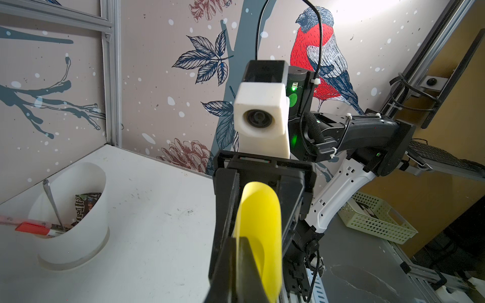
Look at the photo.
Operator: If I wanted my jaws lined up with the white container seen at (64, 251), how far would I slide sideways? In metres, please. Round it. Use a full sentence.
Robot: The side-to-side move that centers the gripper on the white container seen at (64, 251) is 0.33 m to the left.
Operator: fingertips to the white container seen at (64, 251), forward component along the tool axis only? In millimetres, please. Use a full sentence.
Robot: The along-axis distance from the fingertips to the white container seen at (64, 251) works out to 141 mm.
